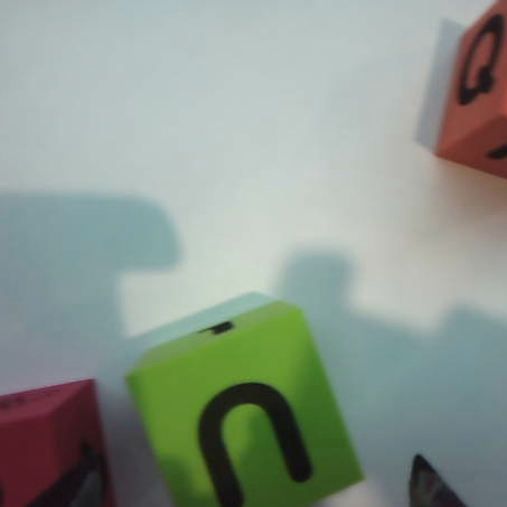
Suppose a hand passes sideways just in front of the lens, blocking the block @ [234, 397] earlier than the cube @ [20, 456]. From which side, left or right, did it enter?
right
To guard the block @ [234, 397] against a sideways collision with the cube @ [20, 456], on which side of the block @ [234, 397] should a bumper go, right or left?
left
